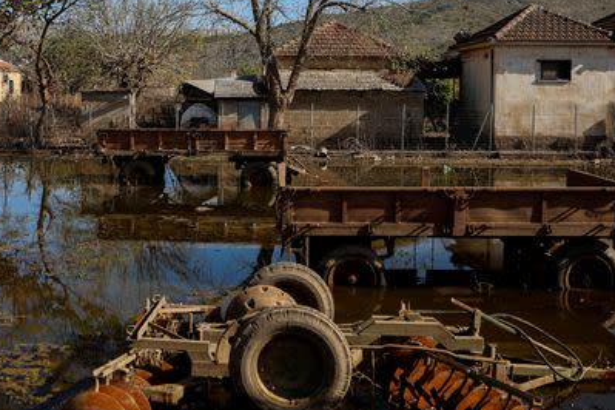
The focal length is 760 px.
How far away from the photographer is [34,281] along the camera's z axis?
409 inches

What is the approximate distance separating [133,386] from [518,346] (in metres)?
4.49

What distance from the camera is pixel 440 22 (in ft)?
222

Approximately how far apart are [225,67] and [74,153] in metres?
37.1

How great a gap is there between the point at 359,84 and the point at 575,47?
26.3 feet

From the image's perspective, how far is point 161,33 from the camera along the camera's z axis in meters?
40.4

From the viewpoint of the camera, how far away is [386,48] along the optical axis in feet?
107

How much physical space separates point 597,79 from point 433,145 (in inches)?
253

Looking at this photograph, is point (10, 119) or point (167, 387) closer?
point (167, 387)

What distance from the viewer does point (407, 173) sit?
23.1 metres

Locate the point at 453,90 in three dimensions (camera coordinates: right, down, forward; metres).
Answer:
(7.20, -5.76, 38.55)

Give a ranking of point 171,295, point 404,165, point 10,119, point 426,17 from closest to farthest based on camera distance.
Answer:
point 171,295, point 404,165, point 10,119, point 426,17

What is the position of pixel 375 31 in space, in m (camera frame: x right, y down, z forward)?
(3.15, -8.15, 35.71)

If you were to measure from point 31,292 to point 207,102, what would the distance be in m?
21.6

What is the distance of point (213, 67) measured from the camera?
63.1 metres

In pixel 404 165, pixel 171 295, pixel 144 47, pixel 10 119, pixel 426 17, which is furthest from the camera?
pixel 426 17

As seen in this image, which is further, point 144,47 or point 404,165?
point 144,47

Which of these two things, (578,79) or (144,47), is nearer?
(578,79)

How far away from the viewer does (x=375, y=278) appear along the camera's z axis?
1067cm

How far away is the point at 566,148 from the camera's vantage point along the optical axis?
29556 mm

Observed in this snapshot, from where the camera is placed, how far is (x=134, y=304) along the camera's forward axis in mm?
9460

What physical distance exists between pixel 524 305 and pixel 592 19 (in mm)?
62730

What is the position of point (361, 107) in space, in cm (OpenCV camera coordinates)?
(204, -380, 2961)
